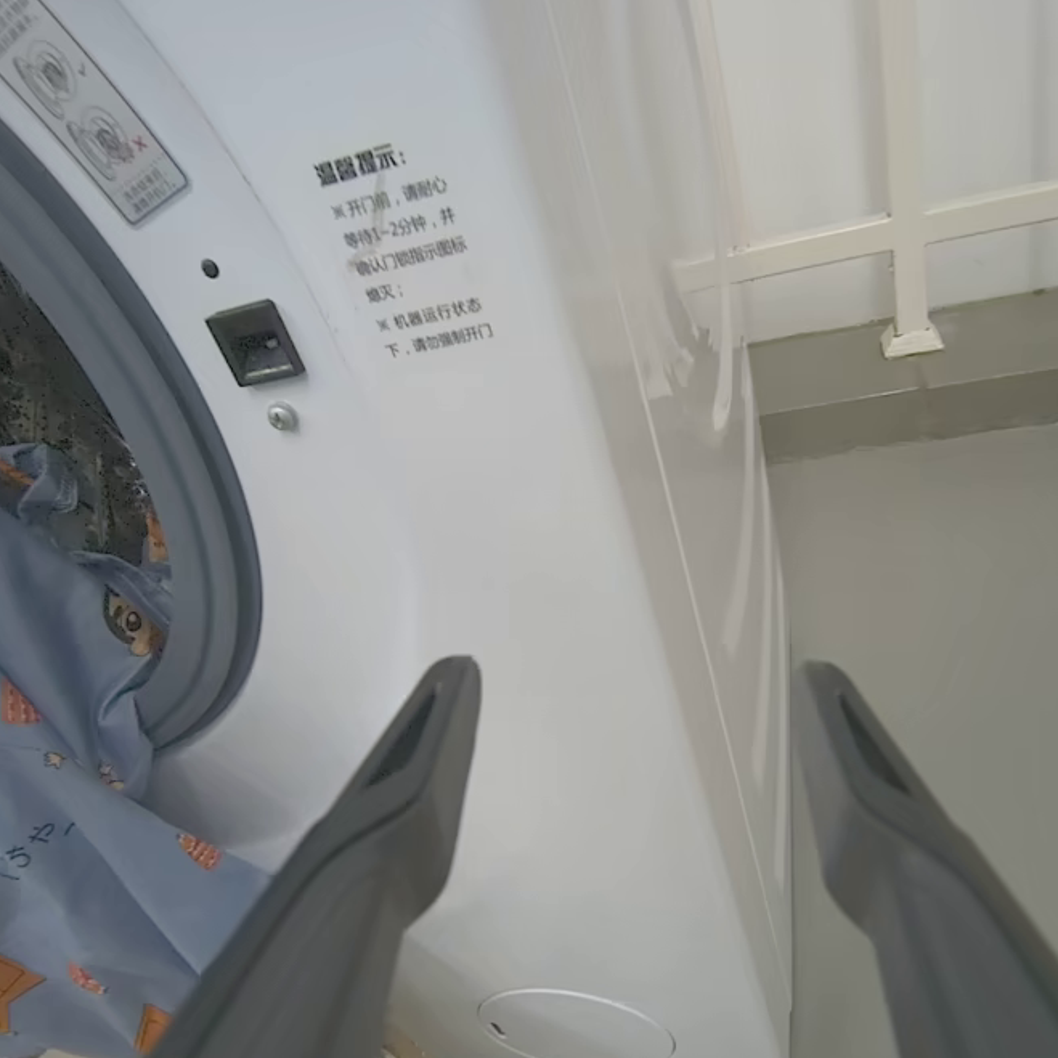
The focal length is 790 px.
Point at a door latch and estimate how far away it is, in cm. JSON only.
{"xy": [256, 341], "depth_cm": 19.8}
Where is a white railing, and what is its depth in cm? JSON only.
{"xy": [901, 215], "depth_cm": 73.0}
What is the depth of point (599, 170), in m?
0.182
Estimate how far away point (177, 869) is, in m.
0.312
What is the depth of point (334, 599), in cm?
24.5
